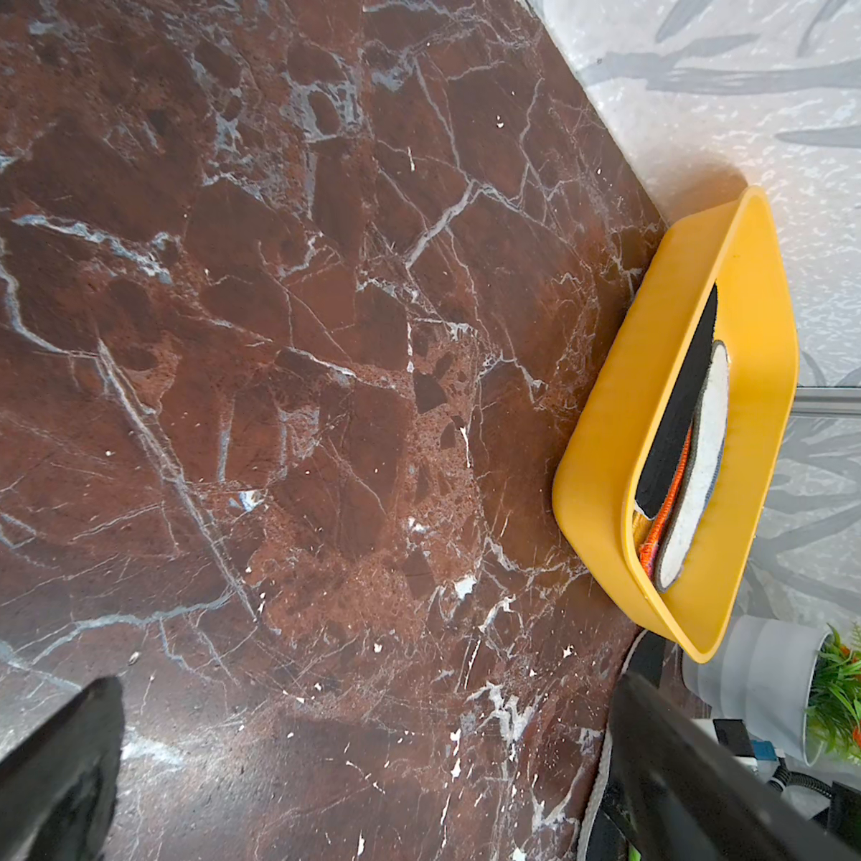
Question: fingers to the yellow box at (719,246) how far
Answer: about 44.0 centimetres

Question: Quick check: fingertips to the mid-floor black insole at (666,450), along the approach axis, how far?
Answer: about 30.0 centimetres

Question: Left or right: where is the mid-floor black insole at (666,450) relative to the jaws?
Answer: right

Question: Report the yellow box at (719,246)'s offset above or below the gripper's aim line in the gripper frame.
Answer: up: 3.6 centimetres

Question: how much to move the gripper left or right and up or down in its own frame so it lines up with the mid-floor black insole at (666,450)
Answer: right: 25.5 centimetres, then down: 11.6 centimetres

